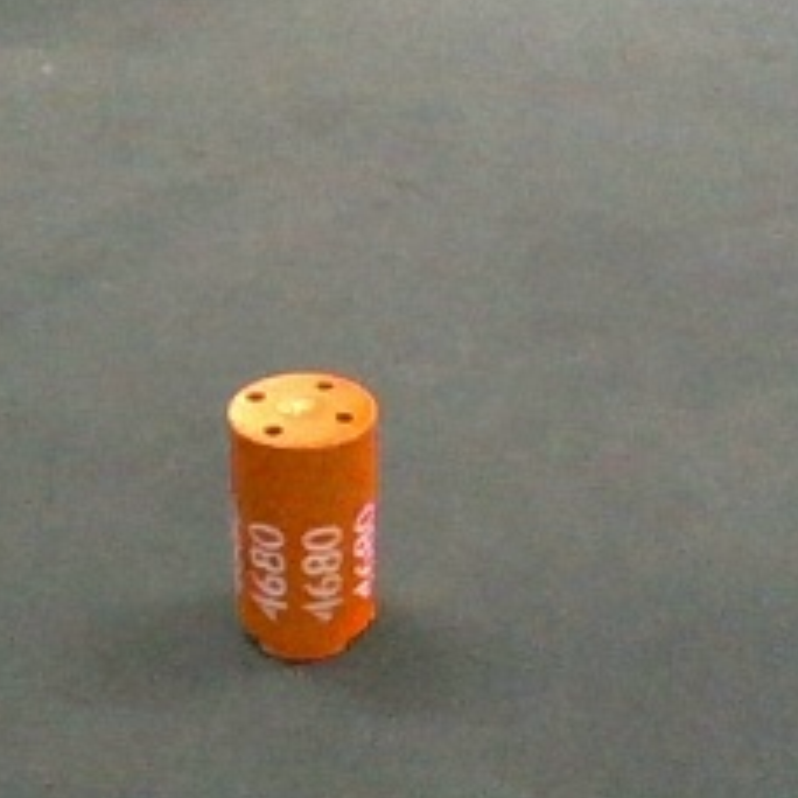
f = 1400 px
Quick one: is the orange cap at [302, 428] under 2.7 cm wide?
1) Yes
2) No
2
